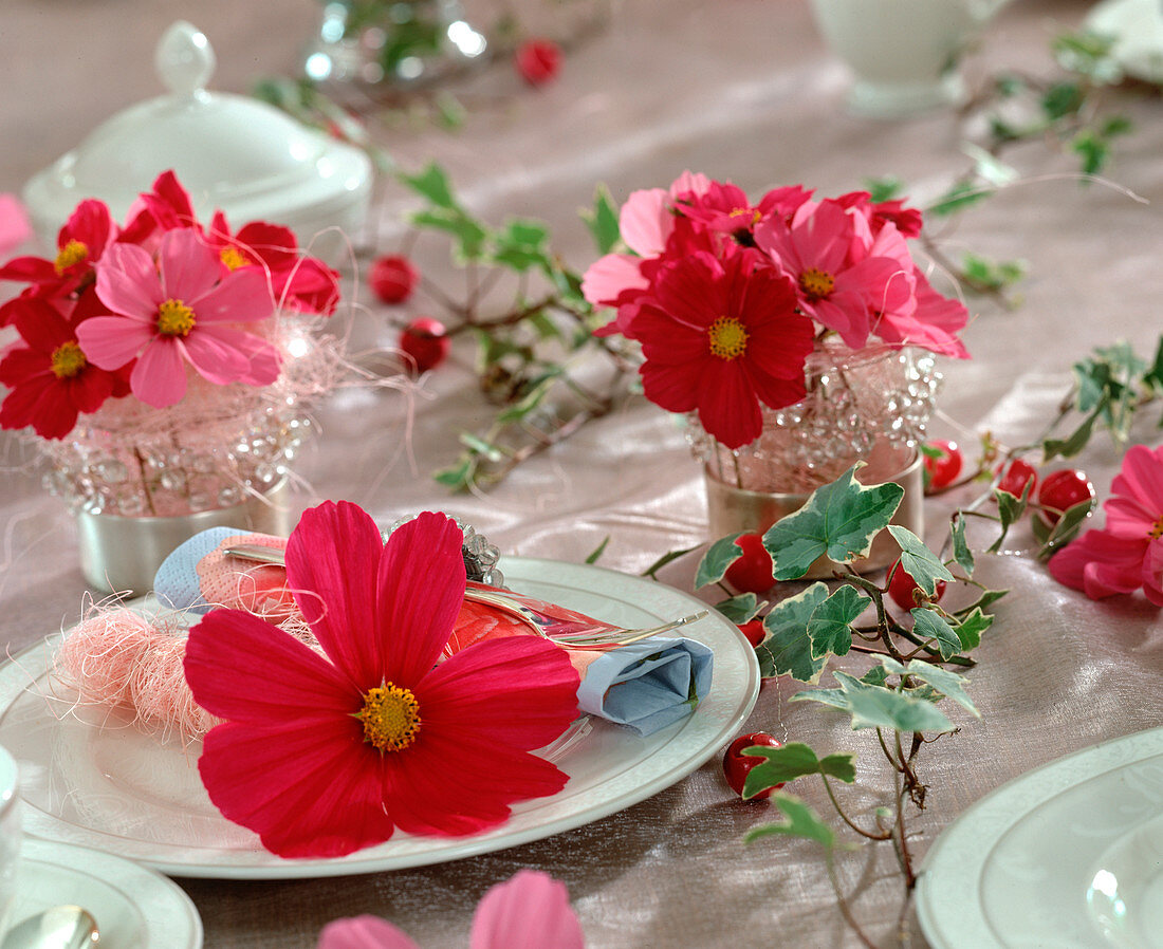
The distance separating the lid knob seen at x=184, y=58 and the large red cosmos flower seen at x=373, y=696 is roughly 36.1 cm.
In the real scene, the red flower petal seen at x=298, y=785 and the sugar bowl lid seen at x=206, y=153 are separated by 36.9 cm, point to point.
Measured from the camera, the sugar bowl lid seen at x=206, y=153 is 75.3 cm away.
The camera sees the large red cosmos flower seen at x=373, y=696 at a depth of 46.2 cm.
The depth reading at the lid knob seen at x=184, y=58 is 74.0 cm.
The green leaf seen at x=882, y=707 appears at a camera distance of 43.0 cm.
